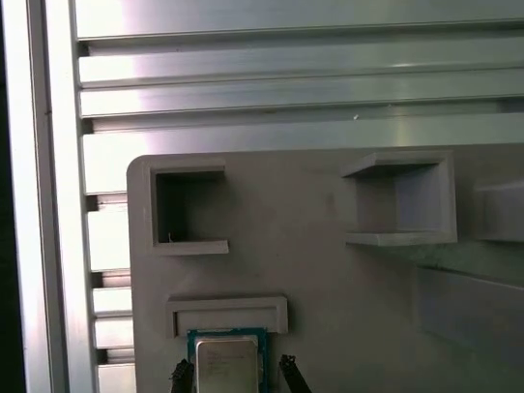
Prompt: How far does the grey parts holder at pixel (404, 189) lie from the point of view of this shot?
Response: about 7.2 in

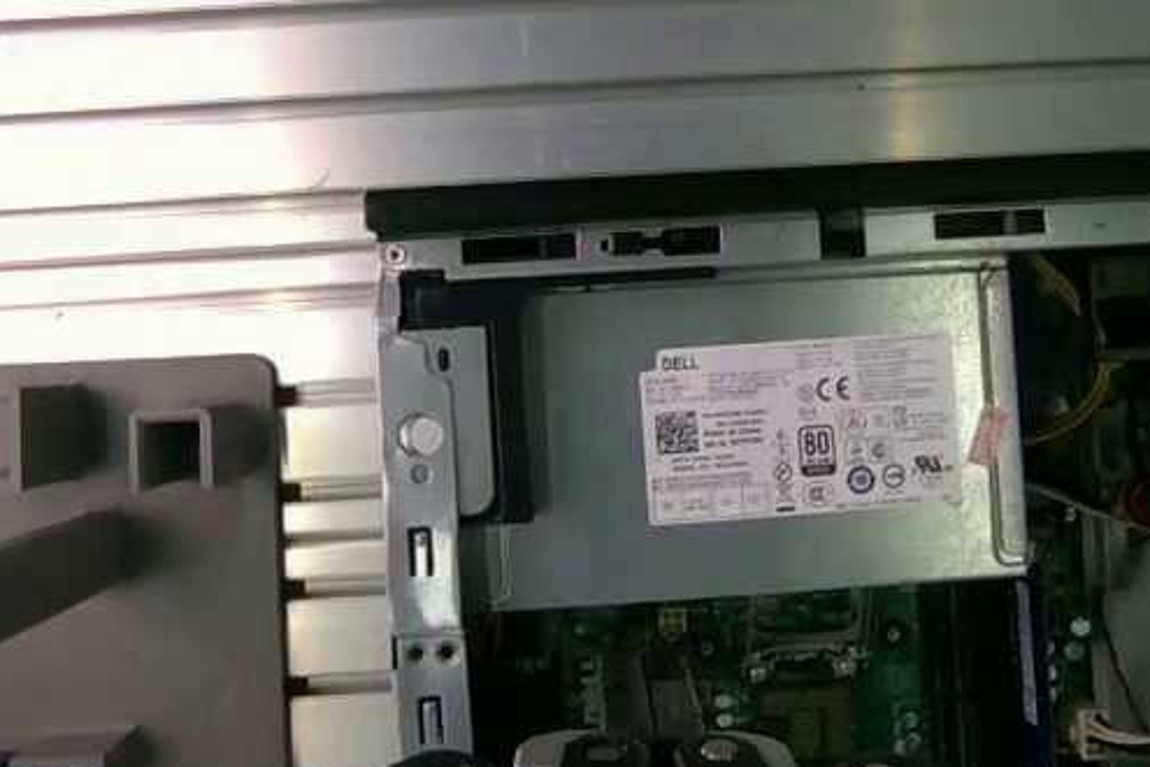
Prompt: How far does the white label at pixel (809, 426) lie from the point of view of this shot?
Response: about 8.9 in

